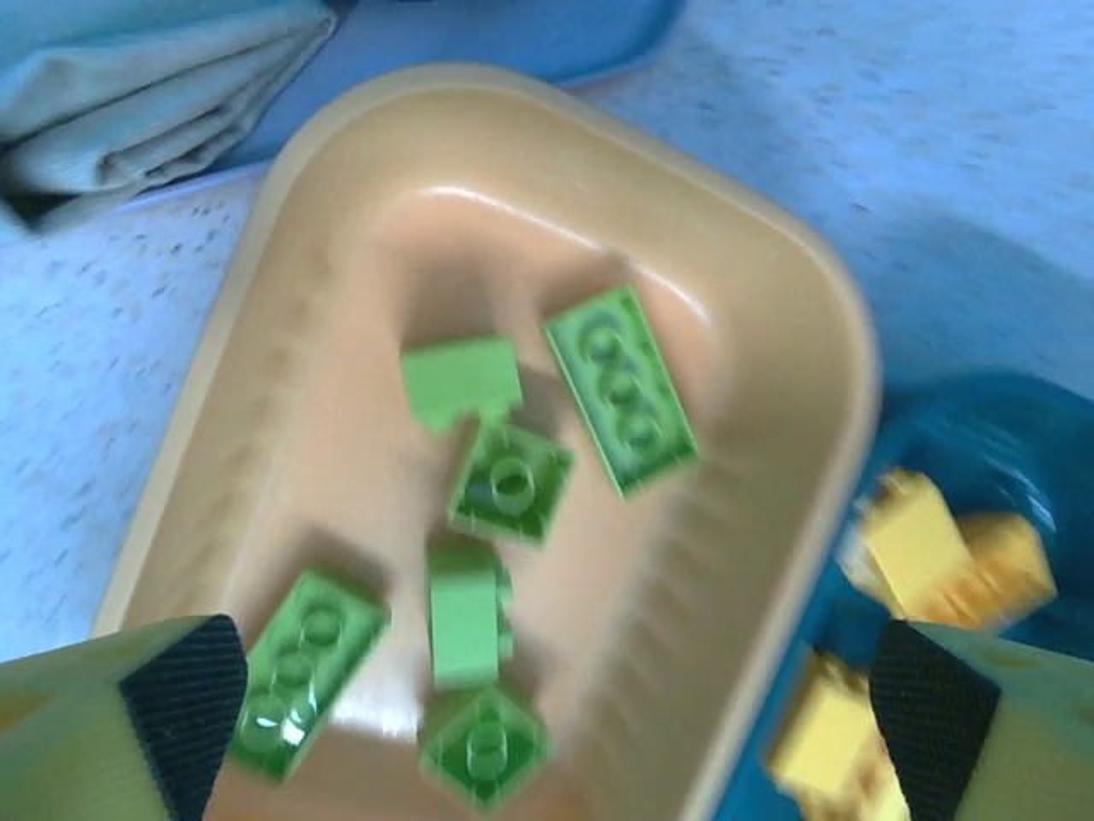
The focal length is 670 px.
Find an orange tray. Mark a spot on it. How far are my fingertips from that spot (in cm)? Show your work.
Where the fingertips would meet: at (555, 654), depth ≈ 9.3 cm
Orange tray: at (453, 200), depth ≈ 20.7 cm
Ahead = object depth - fingertip depth = 20.7 - 9.3 = 11.4 cm
Right of the fingertips ≈ -3.0 cm
Down from the fingertips ≈ -9.9 cm
Straight-line distance = √(ahead² + right² + down²) = √(11.4² + (-3.0)² + (-9.9)²) = 15.4 cm
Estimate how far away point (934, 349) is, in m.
0.261
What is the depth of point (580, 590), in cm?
23.6
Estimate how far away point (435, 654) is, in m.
0.194
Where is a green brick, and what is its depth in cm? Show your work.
Position in the image: (453, 380)
Edge pixels: (407, 395), (517, 372)
Size in pixels = √((517 - 407)² + (395 - 372)²) = 112 px
Physical size ≈ 3.1 cm
Distance = focal length · physical size / size in pixels = 670 · 3.1 / 112 = 18.5 cm
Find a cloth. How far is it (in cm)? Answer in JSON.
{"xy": [123, 93], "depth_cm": 15.7}
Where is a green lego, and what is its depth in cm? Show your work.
Position in the image: (609, 360)
Edge pixels: (585, 303), (662, 471)
Size in pixels = √((662 - 585)² + (471 - 303)²) = 185 px
Physical size ≈ 6.2 cm
Distance = focal length · physical size / size in pixels = 670 · 6.2 / 185 = 22.5 cm
